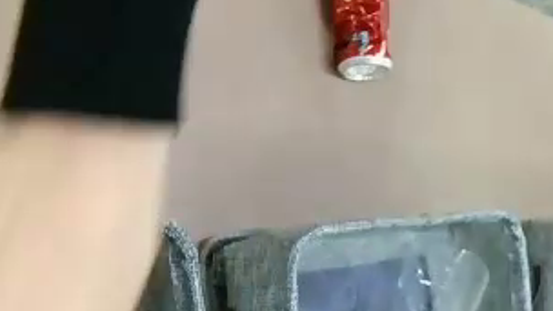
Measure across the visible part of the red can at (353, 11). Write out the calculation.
Physical size ≈ 5.1 cm
Edges: (333, 13), (387, 8)
Size in pixels = √((387 − 333)² + (13 − 8)²) = 54 px
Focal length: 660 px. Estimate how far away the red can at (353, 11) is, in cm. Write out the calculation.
Distance from the camera = focal length × physical size ÷ size in pixels = 660 × 5.1 ÷ 54 = 62.3 cm
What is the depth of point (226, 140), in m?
0.512
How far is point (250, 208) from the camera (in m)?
0.520
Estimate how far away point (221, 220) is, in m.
0.498
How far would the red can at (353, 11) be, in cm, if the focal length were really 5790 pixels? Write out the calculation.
Distance from the camera = focal length × physical size ÷ size in pixels = 5790 × 5.1 ÷ 54 = 546.8 cm
